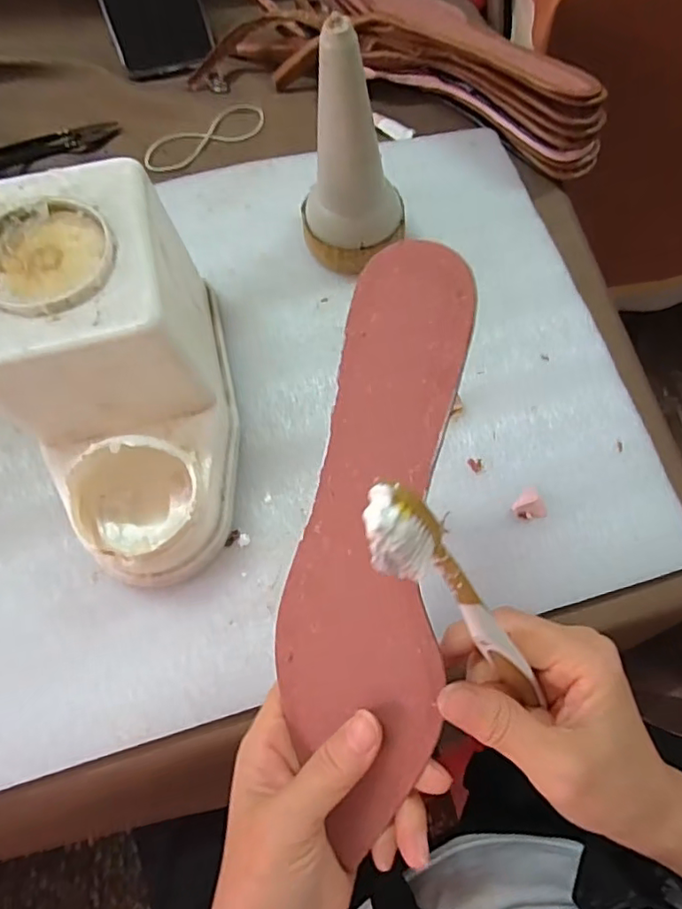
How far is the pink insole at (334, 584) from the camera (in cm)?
23.2
